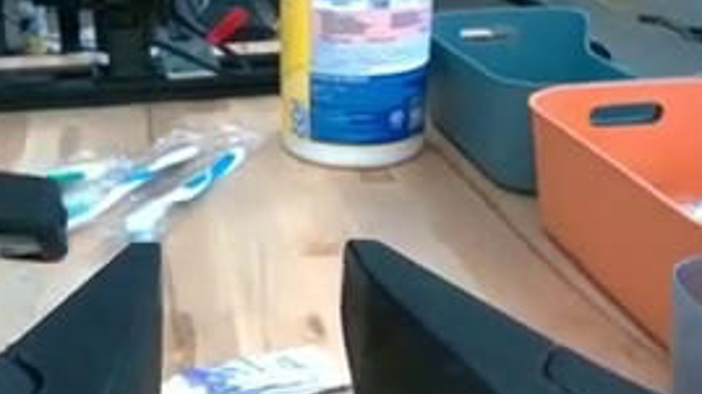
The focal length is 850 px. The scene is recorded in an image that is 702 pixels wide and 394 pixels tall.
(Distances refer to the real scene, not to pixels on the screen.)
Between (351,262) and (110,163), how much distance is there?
0.534 m

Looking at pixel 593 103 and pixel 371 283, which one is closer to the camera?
pixel 371 283

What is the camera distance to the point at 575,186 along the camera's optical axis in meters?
0.468

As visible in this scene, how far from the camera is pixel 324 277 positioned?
47.7cm

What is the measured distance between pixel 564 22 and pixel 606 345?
36.7 cm

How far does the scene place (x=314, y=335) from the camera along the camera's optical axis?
0.426 m

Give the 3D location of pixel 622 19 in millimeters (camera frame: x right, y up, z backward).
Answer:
(1225, 825, -4164)

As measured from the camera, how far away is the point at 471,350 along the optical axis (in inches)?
3.07

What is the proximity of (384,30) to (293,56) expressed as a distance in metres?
0.067

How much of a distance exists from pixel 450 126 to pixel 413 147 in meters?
0.034

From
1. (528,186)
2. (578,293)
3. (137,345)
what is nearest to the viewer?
(137,345)

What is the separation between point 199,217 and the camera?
53.9 cm

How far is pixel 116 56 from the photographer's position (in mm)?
736

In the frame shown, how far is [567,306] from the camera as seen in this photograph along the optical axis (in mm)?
459

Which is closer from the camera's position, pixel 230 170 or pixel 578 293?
pixel 578 293

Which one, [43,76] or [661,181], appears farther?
[43,76]

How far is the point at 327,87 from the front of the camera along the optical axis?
594 millimetres

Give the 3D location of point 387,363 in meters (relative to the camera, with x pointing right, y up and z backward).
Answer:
(0.003, -0.017, -0.092)

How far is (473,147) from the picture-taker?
0.614 m

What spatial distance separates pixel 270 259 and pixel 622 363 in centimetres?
18.8

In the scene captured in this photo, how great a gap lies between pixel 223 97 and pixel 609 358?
0.438 m

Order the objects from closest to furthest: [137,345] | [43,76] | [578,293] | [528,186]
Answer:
[137,345] < [578,293] < [528,186] < [43,76]

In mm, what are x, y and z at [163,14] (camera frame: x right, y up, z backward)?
(-169, 164, -743)
